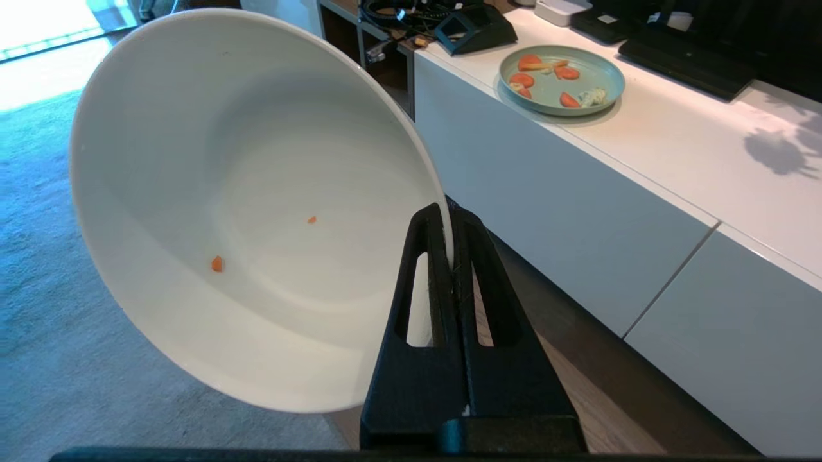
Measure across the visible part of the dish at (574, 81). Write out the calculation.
Real size ≈ 19.4 cm
Edge pixels: (500, 76), (624, 85)
Size in the image = sqrt((624 - 500)^2 + (85 - 76)^2) = 124 px
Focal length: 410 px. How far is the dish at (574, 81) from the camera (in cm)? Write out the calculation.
Depth = focal length * real size / size in the image = 410 * 19.4 / 124 = 64.1 cm
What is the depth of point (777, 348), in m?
0.503
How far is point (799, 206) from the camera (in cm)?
50.0
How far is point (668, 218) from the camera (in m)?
0.529
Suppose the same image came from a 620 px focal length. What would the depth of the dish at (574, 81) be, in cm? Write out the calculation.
Depth = focal length * real size / size in the image = 620 * 19.4 / 124 = 97.0 cm
